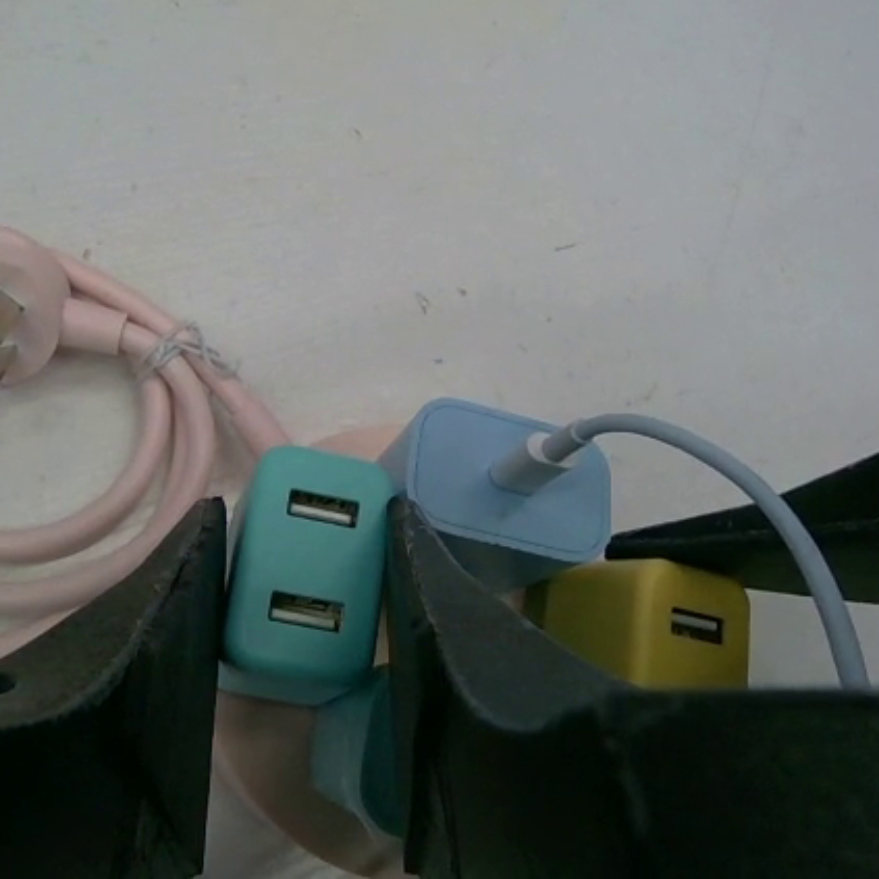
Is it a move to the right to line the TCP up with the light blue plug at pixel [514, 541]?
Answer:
Yes
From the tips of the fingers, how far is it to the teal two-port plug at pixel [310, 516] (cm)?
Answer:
0.8 cm away.
